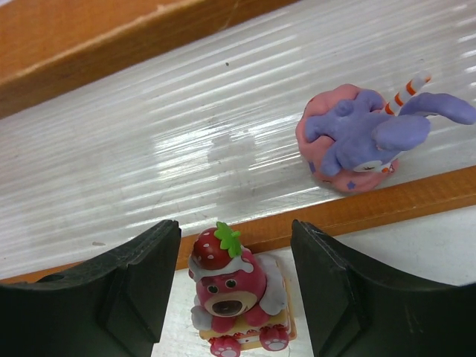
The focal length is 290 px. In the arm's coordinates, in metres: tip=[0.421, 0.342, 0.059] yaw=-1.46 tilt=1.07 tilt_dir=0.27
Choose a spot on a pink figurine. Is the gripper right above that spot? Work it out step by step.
Pink figurine: pixel (240, 312)
Spot straight below the gripper: (251, 218)
Offset right in the picture: about 0.004 m
Offset up in the picture: about -0.048 m
Picture right, in the arm's axes = (cos(yaw), sin(yaw)) = (cos(-1.46), sin(-1.46)) = (0.111, -0.994)
Picture up, in the arm's axes = (-sin(yaw), cos(yaw)) = (0.994, 0.111)
Move = offset right * picture right + offset up * picture up = 0.004 * (0.111, -0.994) + (-0.048) * (0.994, 0.111) = (-0.047, -0.009) m
Goal = tip + move = (0.421, 0.342) + (-0.047, -0.009) = (0.374, 0.333) m
Length of the move = sqrt((-0.047)^2 + (-0.009)^2) = 0.048 m
Lined up (within 0.02 m)? 0.048 >= 0.02, so no
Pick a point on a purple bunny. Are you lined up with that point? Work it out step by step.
Purple bunny: pixel (389, 139)
Spot straight below the gripper: (251, 218)
Offset right in the picture: about 0.067 m
Offset up in the picture: about 0.023 m
Picture right, in the arm's axes = (cos(yaw), sin(yaw)) = (cos(-1.46), sin(-1.46)) = (0.111, -0.994)
Picture up, in the arm's axes = (-sin(yaw), cos(yaw)) = (0.994, 0.111)
Move = offset right * picture right + offset up * picture up = 0.067 * (0.111, -0.994) + 0.023 * (0.994, 0.111) = (0.030, -0.064) m
Goal = tip + move = (0.421, 0.342) + (0.030, -0.064) = (0.451, 0.278) m
Length of the move = sqrt(0.030^2 + (-0.064)^2) = 0.071 m
Lined up (within 0.02 m)? 0.071 >= 0.02, so no
